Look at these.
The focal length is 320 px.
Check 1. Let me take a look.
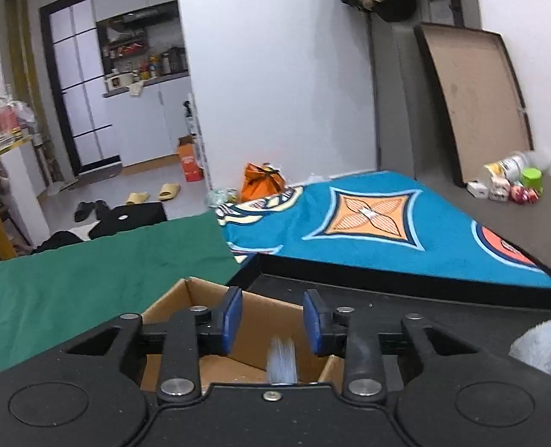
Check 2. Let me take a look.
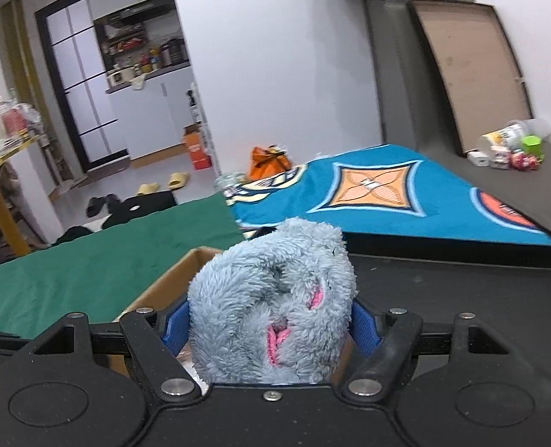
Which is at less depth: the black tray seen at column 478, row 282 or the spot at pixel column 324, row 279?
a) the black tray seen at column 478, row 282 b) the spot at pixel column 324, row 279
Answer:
b
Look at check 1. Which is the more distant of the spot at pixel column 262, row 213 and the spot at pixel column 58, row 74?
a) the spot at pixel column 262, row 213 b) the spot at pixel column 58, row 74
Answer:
b
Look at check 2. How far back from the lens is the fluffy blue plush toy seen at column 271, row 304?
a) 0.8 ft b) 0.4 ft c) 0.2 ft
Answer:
b
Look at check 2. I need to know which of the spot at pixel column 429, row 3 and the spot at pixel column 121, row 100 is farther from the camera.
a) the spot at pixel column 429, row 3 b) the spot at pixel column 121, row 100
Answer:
b
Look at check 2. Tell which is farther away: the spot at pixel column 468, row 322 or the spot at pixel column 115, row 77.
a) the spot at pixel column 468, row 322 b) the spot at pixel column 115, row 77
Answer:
b
